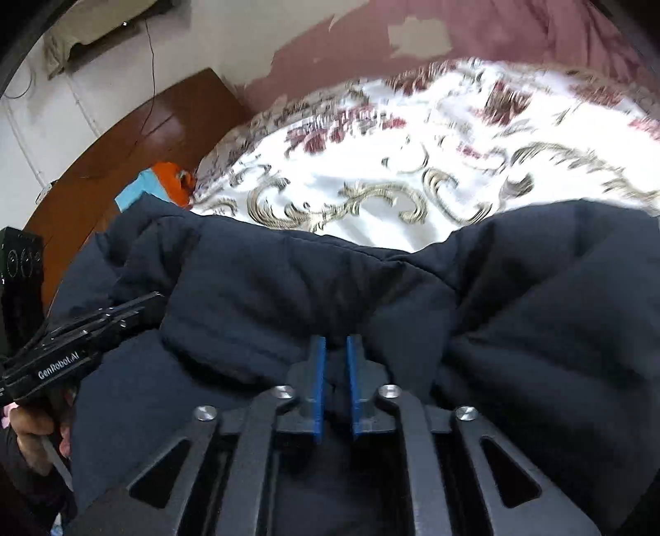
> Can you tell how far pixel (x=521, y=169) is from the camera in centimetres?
About 14.1 centimetres
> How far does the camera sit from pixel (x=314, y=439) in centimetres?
About 6.0 centimetres
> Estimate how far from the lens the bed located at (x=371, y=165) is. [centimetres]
About 21.0 centimetres
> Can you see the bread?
No
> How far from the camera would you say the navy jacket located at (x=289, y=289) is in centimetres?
About 12.7 centimetres
